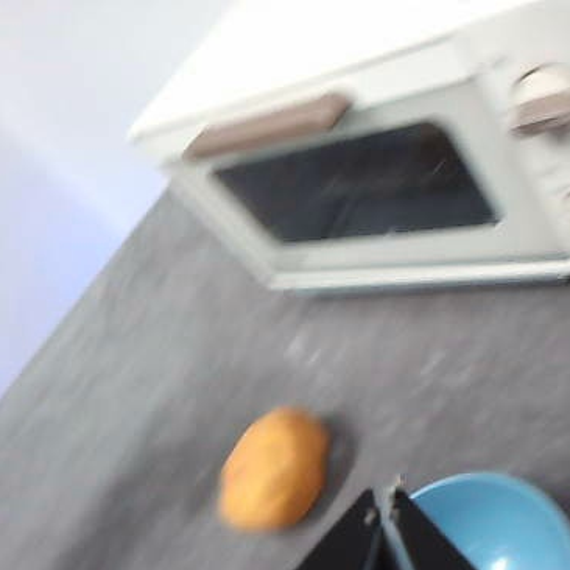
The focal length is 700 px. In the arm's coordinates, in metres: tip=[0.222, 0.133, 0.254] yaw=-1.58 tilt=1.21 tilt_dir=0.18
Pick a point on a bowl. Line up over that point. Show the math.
Bowl: at (511, 545)
Going straight down, the gripper lands: below the picture
Error right in the picture ≈ -0.034 m
Error up in the picture ≈ 0.126 m
Picture right, in the arm's axes = (cos(yaw), sin(yaw)) = (cos(-1.58), sin(-1.58)) = (-0.009, -1.000)
Picture up, in the arm's axes = (-sin(yaw), cos(yaw)) = (1.000, -0.009)
Move = error right × picture right + error up × picture up = -0.034 × (-0.009, -1.000) + 0.126 × (1.000, -0.009) = (0.126, 0.033) m
New position = tip + move = (0.222, 0.133) + (0.126, 0.033) = (0.348, 0.166) m
Distance to move = √(0.126² + 0.033²) = 0.130 m
Lined up before moving (within 0.02 m)? 0.130 ≥ 0.02, so no
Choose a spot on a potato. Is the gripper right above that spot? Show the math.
Potato: at (274, 469)
Going straight down, the gripper lands: below the picture
Error right in the picture ≈ -0.176 m
Error up in the picture ≈ 0.204 m
Picture right, in the arm's axes = (cos(yaw), sin(yaw)) = (cos(-1.58), sin(-1.58)) = (-0.009, -1.000)
Picture up, in the arm's axes = (-sin(yaw), cos(yaw)) = (1.000, -0.009)
Move = error right × picture right + error up × picture up = -0.176 × (-0.009, -1.000) + 0.204 × (1.000, -0.009) = (0.206, 0.174) m
New position = tip + move = (0.222, 0.133) + (0.206, 0.174) = (0.428, 0.307) m
Distance to move = √(0.206² + 0.174²) = 0.270 m
Lined up (within 0.02 m)? 0.270 ≥ 0.02, so no
